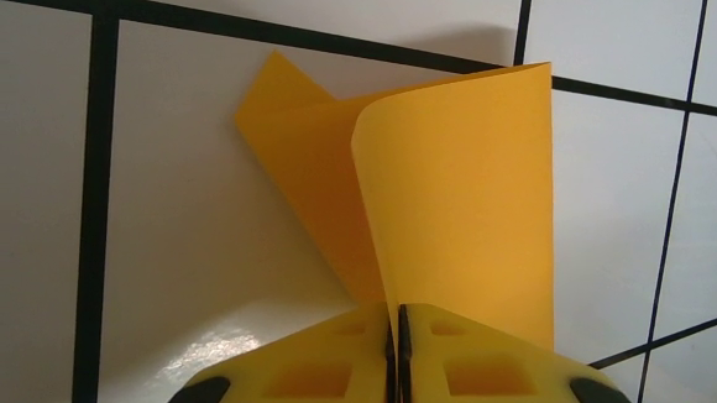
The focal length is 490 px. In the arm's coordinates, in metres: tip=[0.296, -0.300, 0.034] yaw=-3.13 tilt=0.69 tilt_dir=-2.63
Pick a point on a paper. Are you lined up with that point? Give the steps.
Paper: at (418, 187)
Spot straight below the gripper: (341, 283)
Error right in the picture ≈ 0.019 m
Error up in the picture ≈ 0.021 m
Picture right, in the arm's axes = (cos(yaw), sin(yaw)) = (cos(-3.13), sin(-3.13)) = (-1.000, -0.012)
Picture up, in the arm's axes = (-sin(yaw), cos(yaw)) = (0.012, -1.000)
Move = error right × picture right + error up × picture up = 0.019 × (-1.000, -0.012) + 0.021 × (0.012, -1.000) = (-0.019, -0.021) m
Goal = tip + move = (0.296, -0.300) + (-0.019, -0.021) = (0.277, -0.321) m
Length of the move = √((-0.019)² + (-0.021)²) = 0.028 m
Lined up (within 0.02 m)? 0.028 ≥ 0.02, so no
